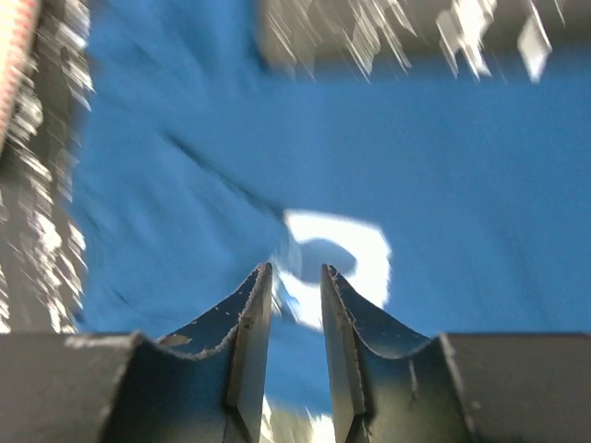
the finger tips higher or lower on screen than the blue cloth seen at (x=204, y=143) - lower
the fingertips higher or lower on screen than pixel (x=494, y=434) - higher
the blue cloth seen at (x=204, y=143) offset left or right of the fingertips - left 0.086m
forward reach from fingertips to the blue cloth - 0.197m
